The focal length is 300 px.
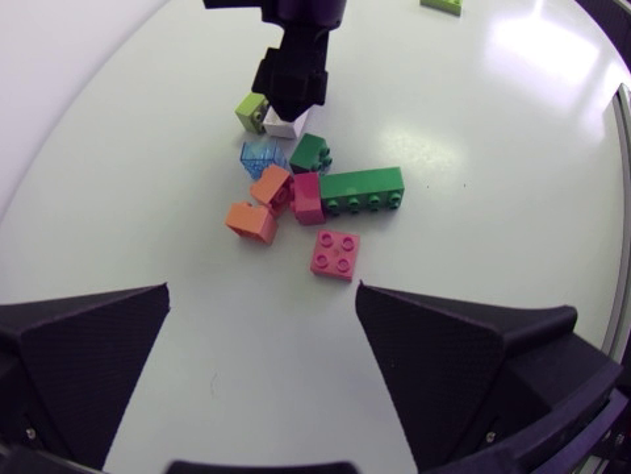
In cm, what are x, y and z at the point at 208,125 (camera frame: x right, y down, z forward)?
(-11.7, -12.4, 30.1)

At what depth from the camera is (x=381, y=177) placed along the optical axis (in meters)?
0.22

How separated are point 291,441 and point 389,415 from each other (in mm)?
78

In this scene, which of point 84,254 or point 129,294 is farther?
point 84,254

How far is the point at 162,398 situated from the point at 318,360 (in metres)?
0.15

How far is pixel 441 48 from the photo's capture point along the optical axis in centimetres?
28.5

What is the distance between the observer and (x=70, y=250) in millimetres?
285

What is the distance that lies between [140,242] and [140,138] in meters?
0.15

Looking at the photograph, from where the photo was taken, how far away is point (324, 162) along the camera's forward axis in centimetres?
24.8

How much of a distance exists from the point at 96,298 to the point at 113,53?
65.8 centimetres

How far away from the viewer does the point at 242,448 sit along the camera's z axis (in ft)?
0.65

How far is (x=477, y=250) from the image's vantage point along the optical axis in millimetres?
219

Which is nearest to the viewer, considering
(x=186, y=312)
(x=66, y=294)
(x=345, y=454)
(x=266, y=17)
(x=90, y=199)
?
(x=266, y=17)

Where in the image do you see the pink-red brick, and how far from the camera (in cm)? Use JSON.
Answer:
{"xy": [335, 254], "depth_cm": 21.8}

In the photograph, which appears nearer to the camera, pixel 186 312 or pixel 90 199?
pixel 186 312

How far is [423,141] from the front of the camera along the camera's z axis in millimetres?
254

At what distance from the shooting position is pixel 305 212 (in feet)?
0.73

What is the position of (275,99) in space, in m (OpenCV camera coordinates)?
(-0.027, -0.102, 0.205)
